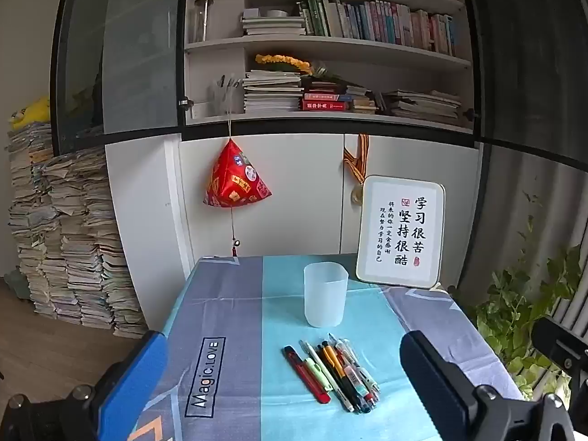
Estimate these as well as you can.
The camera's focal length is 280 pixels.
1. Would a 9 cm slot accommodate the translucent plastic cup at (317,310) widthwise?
yes
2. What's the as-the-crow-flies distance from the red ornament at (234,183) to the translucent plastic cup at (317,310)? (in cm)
42.4 cm
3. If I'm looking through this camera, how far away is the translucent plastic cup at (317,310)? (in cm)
46.1 cm
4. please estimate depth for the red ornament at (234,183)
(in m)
0.713 m
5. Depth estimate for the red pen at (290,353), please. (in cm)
41.1 cm
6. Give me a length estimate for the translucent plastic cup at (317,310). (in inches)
4.5 in
